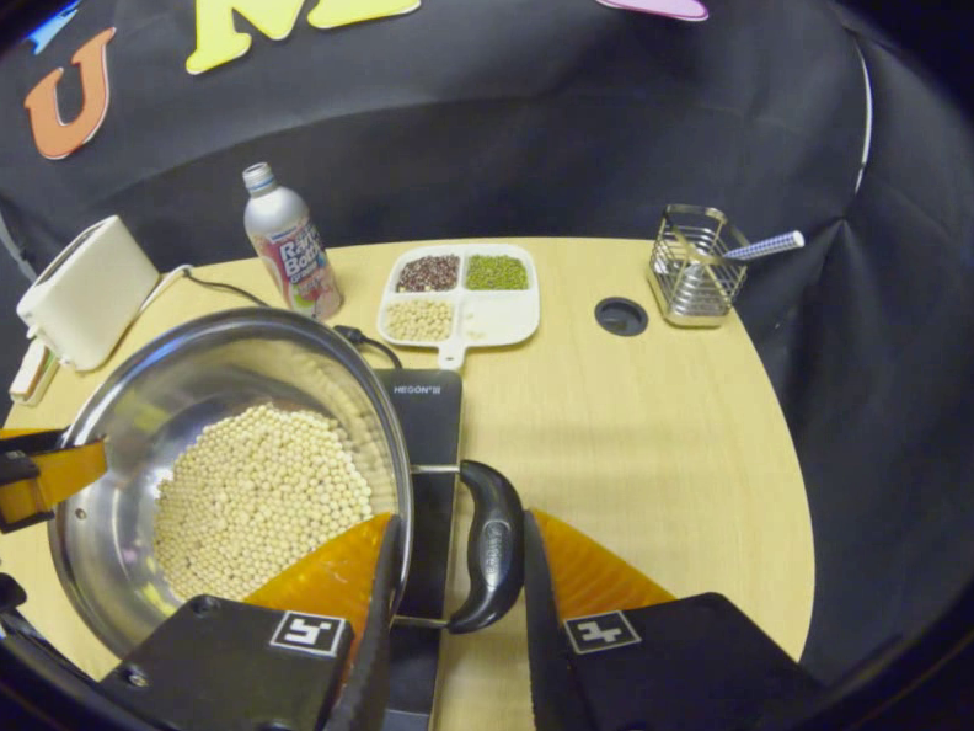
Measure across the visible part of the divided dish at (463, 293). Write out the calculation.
True size: about 16.1 cm
Opposite edges: (380, 306), (540, 306)
Apparent size = 540 - 380 = 160 px
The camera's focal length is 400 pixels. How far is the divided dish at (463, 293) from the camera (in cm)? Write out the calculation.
Distance from the camera = focal length * true size / apparent size = 400 * 16.1 / 160 = 40.3 cm
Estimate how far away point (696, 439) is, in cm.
26.3
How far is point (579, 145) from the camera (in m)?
0.44
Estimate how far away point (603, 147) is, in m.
0.43
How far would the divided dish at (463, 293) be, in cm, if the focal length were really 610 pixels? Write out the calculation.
Distance from the camera = focal length * true size / apparent size = 610 * 16.1 / 160 = 61.4 cm
